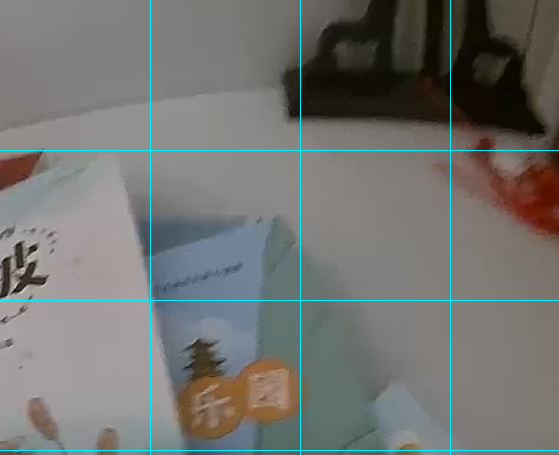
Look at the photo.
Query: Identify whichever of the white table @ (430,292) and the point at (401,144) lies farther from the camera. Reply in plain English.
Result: Probably the point at (401,144).
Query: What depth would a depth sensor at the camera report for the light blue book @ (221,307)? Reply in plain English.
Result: Its depth is about 16.8 centimetres.
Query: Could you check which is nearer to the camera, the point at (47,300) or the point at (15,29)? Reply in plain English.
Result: The point at (47,300), by the look of it.
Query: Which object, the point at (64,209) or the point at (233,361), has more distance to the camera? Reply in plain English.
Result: My answer is the point at (64,209).
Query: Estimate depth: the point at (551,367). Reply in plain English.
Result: Roughly 18.4 centimetres from the viewpoint.
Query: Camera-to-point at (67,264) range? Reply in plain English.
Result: The point at (67,264) sits about 16.8 centimetres away.
